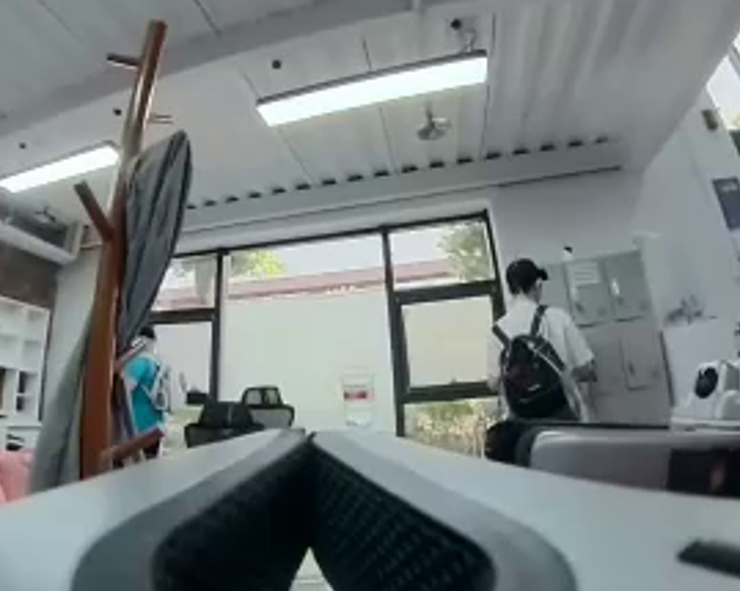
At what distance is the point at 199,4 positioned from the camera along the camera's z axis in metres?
1.561

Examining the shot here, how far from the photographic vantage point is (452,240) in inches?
142.86

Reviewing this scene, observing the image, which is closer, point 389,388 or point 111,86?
point 111,86

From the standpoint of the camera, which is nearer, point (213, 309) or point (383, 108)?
point (383, 108)

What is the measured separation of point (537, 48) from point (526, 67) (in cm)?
16.3

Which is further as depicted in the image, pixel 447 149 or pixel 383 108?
pixel 447 149

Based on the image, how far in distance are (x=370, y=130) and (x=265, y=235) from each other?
151.1 centimetres

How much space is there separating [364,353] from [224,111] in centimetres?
223.0

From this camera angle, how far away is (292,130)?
2705 mm

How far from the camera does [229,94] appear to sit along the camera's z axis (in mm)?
2255

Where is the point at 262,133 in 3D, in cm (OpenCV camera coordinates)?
(-74.8, -114.8, 271.2)

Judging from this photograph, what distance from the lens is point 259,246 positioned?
152.39 inches

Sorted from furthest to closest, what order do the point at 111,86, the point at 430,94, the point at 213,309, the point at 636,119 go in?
the point at 213,309, the point at 636,119, the point at 430,94, the point at 111,86

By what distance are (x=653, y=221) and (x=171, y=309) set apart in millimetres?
4432

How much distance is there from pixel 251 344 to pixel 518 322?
2.513m

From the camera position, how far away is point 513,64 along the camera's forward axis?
2249 mm

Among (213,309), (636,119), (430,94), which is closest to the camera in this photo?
(430,94)

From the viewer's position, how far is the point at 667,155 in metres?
3.218

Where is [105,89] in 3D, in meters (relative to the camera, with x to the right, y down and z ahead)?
(-1.447, -1.121, 1.821)

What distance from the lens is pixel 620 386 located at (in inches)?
100.03

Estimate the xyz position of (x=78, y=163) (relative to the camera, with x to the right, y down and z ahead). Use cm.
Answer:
(-179.4, -78.4, 209.1)

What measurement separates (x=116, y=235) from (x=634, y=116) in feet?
11.915

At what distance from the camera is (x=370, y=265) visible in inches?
145.77
